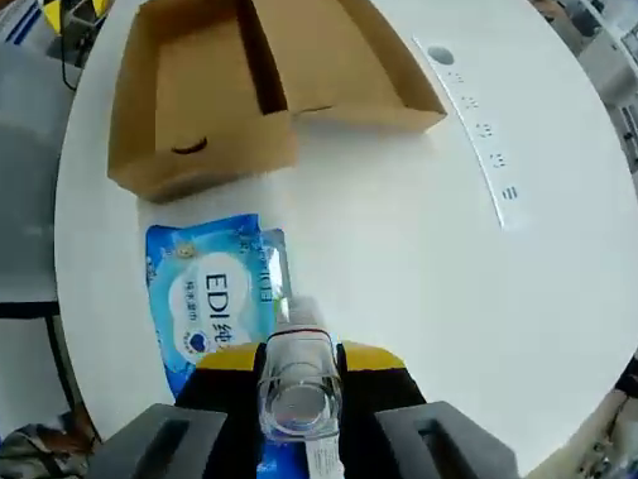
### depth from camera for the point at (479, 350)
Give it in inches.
9.2 inches

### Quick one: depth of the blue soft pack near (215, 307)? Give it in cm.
20.0 centimeters

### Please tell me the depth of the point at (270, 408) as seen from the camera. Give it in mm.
70 millimeters

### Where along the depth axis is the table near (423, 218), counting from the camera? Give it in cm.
25.1 centimeters

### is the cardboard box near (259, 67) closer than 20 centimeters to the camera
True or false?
false

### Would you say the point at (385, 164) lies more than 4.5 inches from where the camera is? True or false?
true

